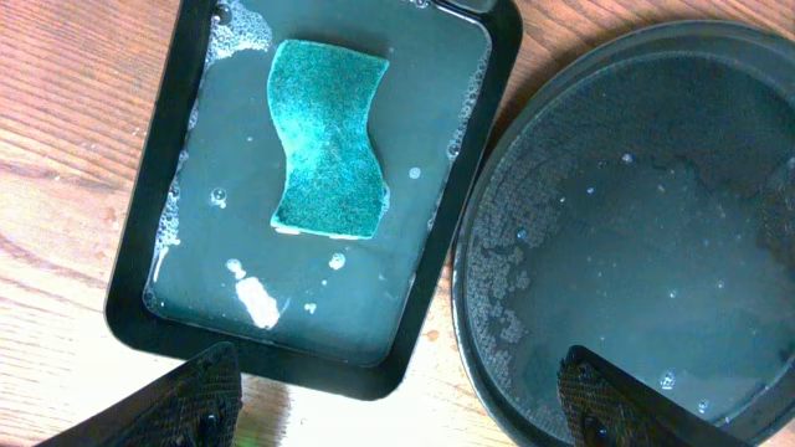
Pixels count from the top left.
Q1. In the wrist camera's image, what's the vertical gap between the dark green sponge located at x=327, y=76 and the gripper's pointing direction? Answer in a sentence.
A1. According to the wrist camera, the dark green sponge sits relative to the claw's center line at 45 mm up.

Q2. Along the approach vector, what's the offset from the TCP to the rectangular dark tray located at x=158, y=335? Answer in a sentence.
A2. Measured along the approach axis, the fingertips are short of the rectangular dark tray by 127 mm.

Q3. In the direction the gripper is pointing, how far off is the dark green sponge? Answer in a sentence.
A3. Looking down the gripper's axis, the fingertips are behind the dark green sponge by 191 mm.

Q4. How much do the fingers need to go left or right to get in line with the dark green sponge? Answer in a sentence.
A4. Relative to the jaws, the side-to-side position of the dark green sponge is 45 mm left.

Q5. Could you work out how far sideways the hand needs to shift to line up with the rectangular dark tray? Answer in a sentence.
A5. Taken left-right from the claw, the rectangular dark tray is located 154 mm left.

